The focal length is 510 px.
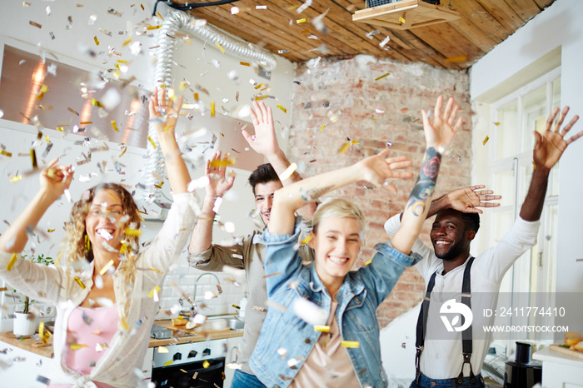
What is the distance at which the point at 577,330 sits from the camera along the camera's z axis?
2.49 meters

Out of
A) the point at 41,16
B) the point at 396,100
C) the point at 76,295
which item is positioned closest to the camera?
the point at 76,295

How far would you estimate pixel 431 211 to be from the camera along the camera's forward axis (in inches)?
91.4

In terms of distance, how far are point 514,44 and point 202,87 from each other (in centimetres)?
225

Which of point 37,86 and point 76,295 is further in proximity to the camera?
point 37,86

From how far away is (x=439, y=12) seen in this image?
2.58 metres

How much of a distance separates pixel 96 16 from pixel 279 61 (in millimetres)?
1657

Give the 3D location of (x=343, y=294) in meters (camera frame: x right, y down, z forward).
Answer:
(0.16, 0.30, 1.52)

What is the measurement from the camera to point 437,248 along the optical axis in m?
2.25

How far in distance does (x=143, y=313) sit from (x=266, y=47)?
3.01 meters

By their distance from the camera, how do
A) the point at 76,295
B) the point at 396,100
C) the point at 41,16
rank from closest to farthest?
the point at 76,295 → the point at 41,16 → the point at 396,100

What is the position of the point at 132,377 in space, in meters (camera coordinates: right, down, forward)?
(-0.54, 0.63, 1.74)

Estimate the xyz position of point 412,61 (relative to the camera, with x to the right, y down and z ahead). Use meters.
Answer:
(1.00, -1.09, 4.16)

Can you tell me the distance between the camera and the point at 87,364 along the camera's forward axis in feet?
5.50

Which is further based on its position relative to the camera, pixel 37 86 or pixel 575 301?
pixel 37 86

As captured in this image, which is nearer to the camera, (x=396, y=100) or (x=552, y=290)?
(x=552, y=290)

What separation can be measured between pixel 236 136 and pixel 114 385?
108 inches

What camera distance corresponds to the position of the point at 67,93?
315 cm

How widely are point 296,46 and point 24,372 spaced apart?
3006 mm

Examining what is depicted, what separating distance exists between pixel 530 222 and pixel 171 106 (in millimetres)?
1420

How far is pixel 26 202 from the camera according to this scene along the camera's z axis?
2.89 m

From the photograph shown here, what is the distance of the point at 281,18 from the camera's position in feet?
12.1

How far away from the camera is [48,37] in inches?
120
